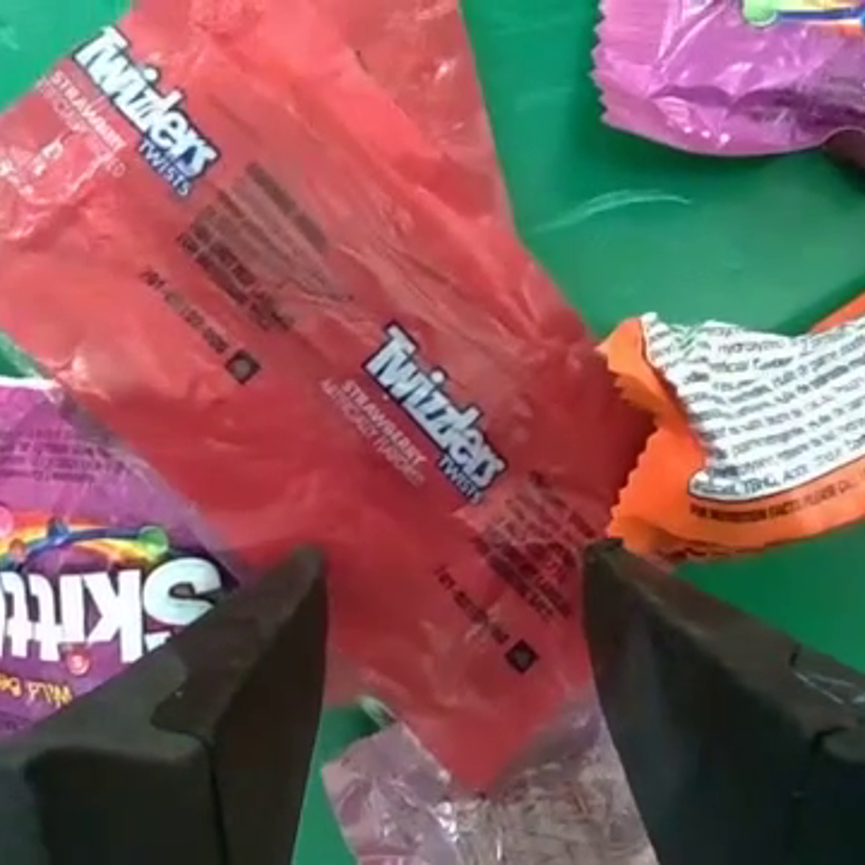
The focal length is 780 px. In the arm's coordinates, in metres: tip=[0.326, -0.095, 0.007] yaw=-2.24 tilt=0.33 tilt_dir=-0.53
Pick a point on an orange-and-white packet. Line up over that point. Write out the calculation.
Orange-and-white packet: at (820, 424)
Going straight down, the gripper lands at: (458, 575)
Error right in the picture: about 0.045 m
Error up in the picture: about 0.022 m
Picture right, in the arm's axes = (cos(yaw), sin(yaw)) = (cos(-2.24), sin(-2.24)) = (-0.620, -0.784)
Picture up, in the arm's axes = (-sin(yaw), cos(yaw)) = (0.784, -0.620)
Move = error right * picture right + error up * picture up = 0.045 * (-0.620, -0.784) + 0.022 * (0.784, -0.620) = (-0.011, -0.049) m
Target = tip + move = (0.326, -0.095) + (-0.011, -0.049) = (0.315, -0.144) m
Distance to move = sqrt((-0.011)^2 + (-0.049)^2) = 0.050 m
Lined up before moving (within 0.02 m)? 0.050 >= 0.02, so no
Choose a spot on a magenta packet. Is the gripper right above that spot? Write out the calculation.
Magenta packet: at (25, 568)
Going straight down, the gripper lands at: (458, 575)
Error right in the picture: about -0.064 m
Error up in the picture: about 0.000 m
Picture right, in the arm's axes = (cos(yaw), sin(yaw)) = (cos(-2.24), sin(-2.24)) = (-0.620, -0.784)
Picture up, in the arm's axes = (-sin(yaw), cos(yaw)) = (0.784, -0.620)
Move = error right * picture right + error up * picture up = -0.064 * (-0.620, -0.784) + 0.000 * (0.784, -0.620) = (0.040, 0.050) m
Target = tip + move = (0.326, -0.095) + (0.040, 0.050) = (0.366, -0.045) m
Distance to move = sqrt(0.040^2 + 0.050^2) = 0.064 m
Lined up (within 0.02 m)? 0.064 >= 0.02, so no
